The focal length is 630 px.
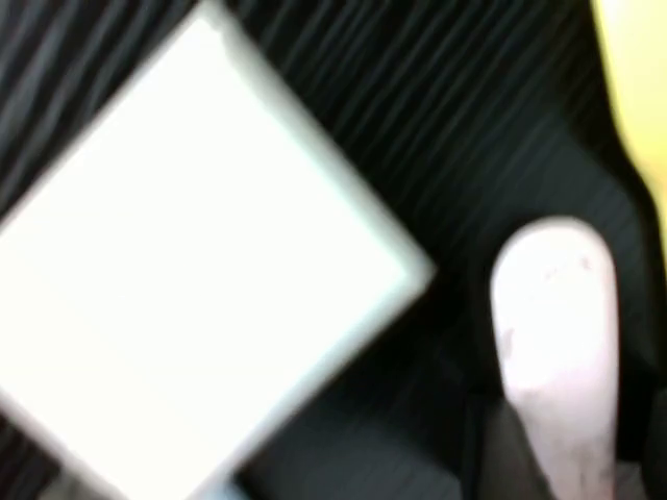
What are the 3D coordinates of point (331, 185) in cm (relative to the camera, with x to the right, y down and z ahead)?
(0.0, -0.9, 7.6)

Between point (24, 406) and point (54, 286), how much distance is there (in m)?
0.017

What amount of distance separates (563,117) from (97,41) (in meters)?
0.075

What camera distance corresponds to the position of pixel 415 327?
115mm

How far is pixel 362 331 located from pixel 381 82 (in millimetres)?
44

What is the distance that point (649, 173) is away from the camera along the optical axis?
107 mm

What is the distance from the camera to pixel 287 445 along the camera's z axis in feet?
0.396

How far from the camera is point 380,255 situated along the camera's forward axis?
79 millimetres

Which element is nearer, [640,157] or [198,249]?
[198,249]

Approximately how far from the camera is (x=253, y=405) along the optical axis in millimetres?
86

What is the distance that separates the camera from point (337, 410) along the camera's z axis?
0.391 feet

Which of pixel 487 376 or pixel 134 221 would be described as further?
pixel 487 376

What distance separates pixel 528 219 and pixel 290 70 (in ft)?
0.157

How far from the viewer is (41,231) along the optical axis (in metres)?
0.079

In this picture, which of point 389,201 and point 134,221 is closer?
point 134,221

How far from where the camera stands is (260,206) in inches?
3.03

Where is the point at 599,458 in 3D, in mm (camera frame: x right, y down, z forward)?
(50, 36, 118)

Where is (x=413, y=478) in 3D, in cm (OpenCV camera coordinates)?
(1.6, 4.2, 12.4)

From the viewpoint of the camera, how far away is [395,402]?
119mm

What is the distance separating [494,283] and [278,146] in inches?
2.14

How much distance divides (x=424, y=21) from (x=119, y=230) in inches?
2.29
